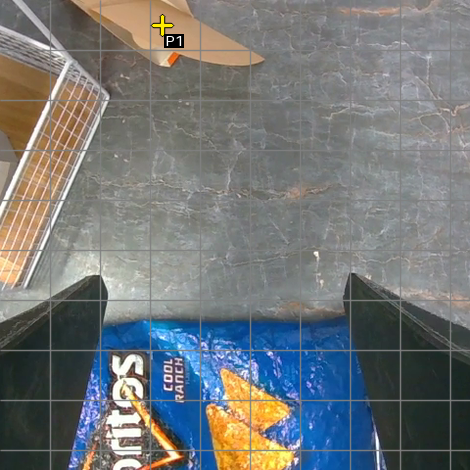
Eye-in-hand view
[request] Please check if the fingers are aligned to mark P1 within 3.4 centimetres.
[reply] No.
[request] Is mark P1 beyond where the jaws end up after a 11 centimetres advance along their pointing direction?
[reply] Yes.
